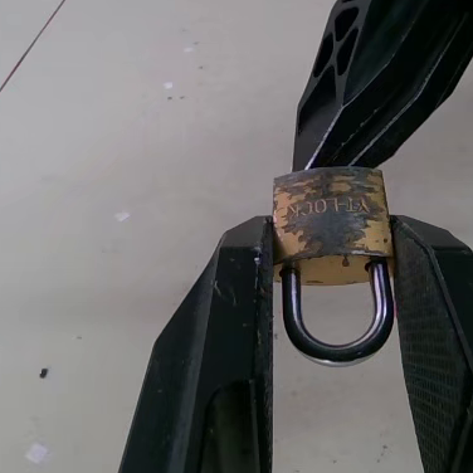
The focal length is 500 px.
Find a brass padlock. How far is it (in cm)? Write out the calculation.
Location: (331, 214)
Edge pixels: (331, 167), (337, 363)
Size in pixels = sqrt((337 - 331)**2 + (363 - 167)**2) = 196 px
Real size ~ 3.7 cm
Distance from the camera = focal length * real size / size in pixels = 500 * 3.7 / 196 = 9.4 cm
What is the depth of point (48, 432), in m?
0.152
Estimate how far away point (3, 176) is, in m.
0.229
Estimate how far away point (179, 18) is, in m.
0.317
